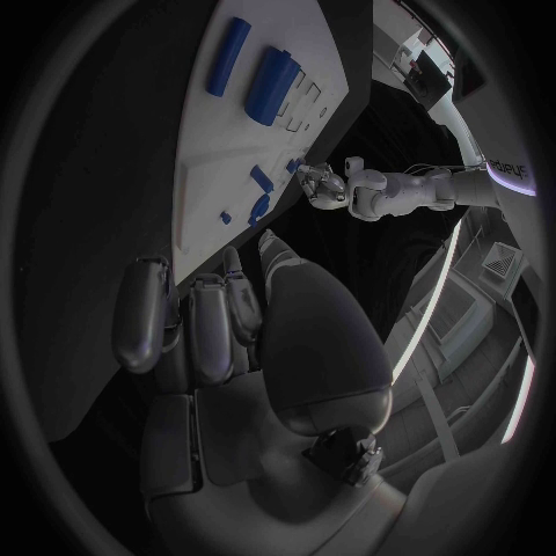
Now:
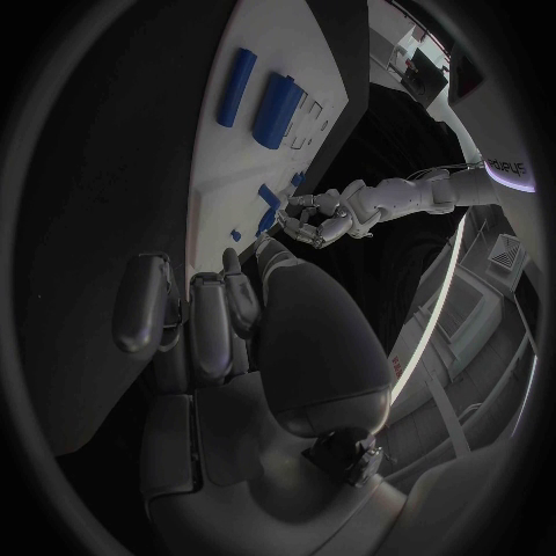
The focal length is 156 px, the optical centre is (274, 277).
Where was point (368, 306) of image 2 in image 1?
[361, 302]
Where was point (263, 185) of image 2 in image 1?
[256, 167]
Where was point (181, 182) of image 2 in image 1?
[166, 154]
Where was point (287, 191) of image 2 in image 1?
[283, 178]
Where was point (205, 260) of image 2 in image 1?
[193, 241]
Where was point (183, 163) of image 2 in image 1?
[169, 134]
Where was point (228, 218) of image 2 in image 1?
[218, 198]
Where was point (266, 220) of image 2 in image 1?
[260, 206]
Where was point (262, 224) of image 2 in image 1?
[255, 209]
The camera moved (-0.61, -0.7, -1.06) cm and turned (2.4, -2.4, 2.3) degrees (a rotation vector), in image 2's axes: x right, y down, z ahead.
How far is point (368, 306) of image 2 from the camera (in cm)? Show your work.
In image 1: (361, 302)
Lens distortion: too large to triangulate
Depth by eye ≈ 96.7 cm
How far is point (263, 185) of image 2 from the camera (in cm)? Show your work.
In image 1: (256, 167)
Lens distortion: too large to triangulate
Depth by eye ≈ 22.1 cm
